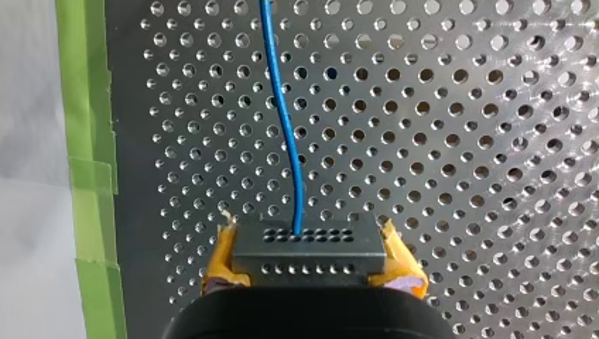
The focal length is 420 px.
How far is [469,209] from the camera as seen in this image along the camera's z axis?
28.7cm

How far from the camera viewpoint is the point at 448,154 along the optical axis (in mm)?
279

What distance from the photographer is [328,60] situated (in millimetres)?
277

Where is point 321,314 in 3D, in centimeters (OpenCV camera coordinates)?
(0.4, 2.4, 7.7)

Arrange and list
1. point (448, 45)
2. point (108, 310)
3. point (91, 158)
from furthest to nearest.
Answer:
1. point (108, 310)
2. point (91, 158)
3. point (448, 45)

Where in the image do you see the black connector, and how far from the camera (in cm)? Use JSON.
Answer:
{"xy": [308, 254], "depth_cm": 11.4}

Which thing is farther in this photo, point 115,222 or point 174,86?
point 115,222

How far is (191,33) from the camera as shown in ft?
0.954

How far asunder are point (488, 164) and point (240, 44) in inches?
7.13

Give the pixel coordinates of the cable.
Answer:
(283,106)

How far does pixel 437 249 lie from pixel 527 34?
0.489 ft

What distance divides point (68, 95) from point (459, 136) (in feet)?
0.941

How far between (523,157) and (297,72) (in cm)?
15.5

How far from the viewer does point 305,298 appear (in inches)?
3.17

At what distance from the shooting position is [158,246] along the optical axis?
1.149 ft

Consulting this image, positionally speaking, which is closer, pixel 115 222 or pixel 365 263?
pixel 365 263

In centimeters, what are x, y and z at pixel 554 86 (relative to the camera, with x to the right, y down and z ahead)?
(15.1, -5.6, 25.4)

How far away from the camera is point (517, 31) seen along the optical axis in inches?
9.83

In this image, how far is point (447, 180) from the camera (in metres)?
0.284
